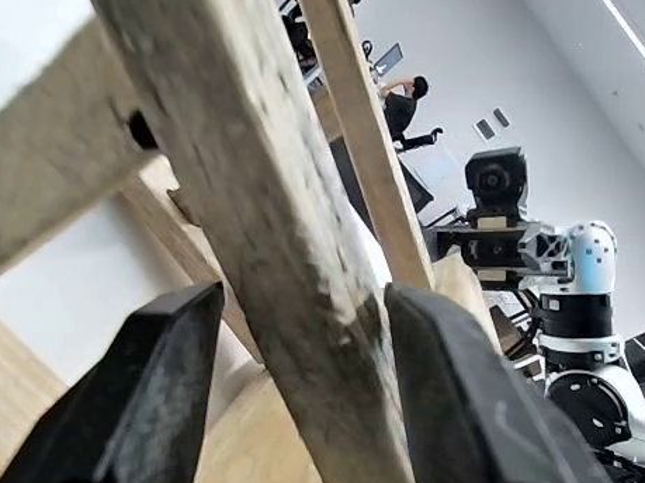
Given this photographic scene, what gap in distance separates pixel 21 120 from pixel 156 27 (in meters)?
0.04

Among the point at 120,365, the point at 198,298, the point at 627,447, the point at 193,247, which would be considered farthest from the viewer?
the point at 627,447

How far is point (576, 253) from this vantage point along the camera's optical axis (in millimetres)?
382

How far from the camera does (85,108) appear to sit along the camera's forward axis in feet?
0.26

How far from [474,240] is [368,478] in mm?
283

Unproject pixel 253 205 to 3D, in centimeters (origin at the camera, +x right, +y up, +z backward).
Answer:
(-1.2, 0.6, -7.4)

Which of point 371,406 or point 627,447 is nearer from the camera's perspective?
point 371,406

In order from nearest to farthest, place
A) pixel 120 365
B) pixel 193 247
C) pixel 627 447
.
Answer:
pixel 120 365
pixel 193 247
pixel 627 447

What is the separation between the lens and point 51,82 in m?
0.08

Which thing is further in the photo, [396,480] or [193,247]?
[193,247]

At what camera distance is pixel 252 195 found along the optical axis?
74mm

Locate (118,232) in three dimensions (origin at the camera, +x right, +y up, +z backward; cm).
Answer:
(-12.3, 0.5, -24.8)

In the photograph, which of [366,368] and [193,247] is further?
[193,247]

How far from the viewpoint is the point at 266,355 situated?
8.5cm

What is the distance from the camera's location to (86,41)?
7.5 centimetres

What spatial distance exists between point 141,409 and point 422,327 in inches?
1.85

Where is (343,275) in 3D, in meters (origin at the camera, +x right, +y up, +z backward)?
(0.004, -0.007, -0.085)

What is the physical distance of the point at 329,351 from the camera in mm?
82

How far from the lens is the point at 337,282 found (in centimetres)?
8.2

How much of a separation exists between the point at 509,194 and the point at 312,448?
305 millimetres

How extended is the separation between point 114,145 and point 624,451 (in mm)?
470

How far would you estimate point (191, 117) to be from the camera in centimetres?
7.0

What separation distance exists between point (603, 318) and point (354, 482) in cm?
38.4
